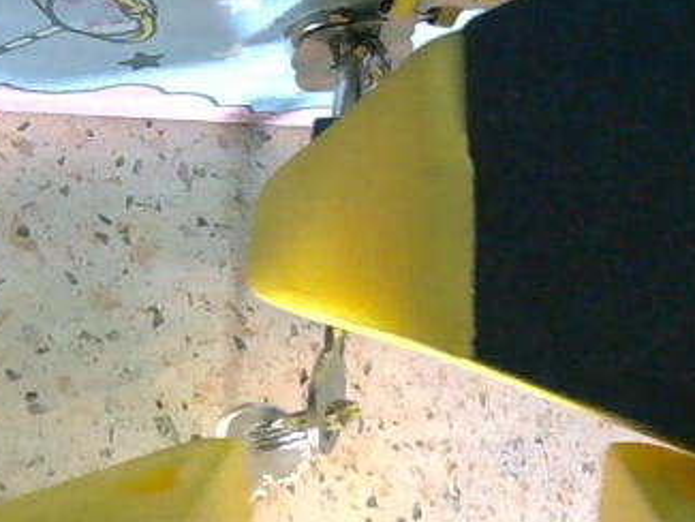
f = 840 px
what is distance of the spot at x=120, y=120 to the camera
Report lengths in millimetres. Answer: 148 millimetres
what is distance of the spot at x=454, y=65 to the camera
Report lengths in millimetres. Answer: 92 millimetres
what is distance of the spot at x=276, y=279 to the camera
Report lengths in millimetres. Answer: 117 millimetres
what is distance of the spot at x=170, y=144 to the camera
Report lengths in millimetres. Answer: 154 millimetres
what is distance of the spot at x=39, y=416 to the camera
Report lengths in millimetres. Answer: 128 millimetres
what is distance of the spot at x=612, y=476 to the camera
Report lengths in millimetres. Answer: 92 millimetres
